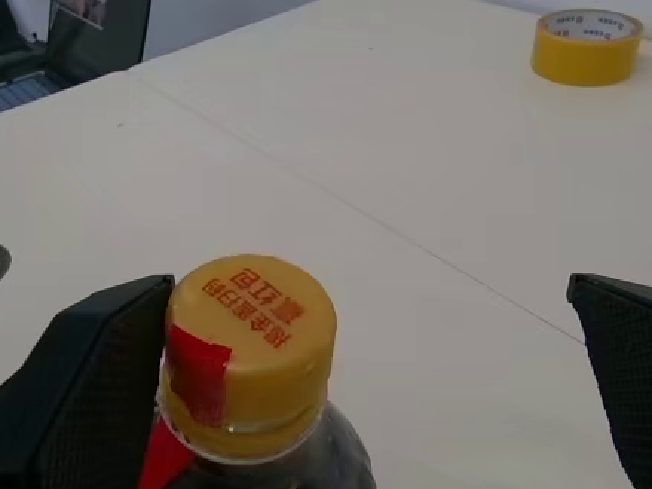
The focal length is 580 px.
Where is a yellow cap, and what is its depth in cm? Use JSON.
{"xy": [250, 320], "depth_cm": 8.9}
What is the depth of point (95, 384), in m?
0.07
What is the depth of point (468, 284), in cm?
34.3
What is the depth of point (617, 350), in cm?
8.9
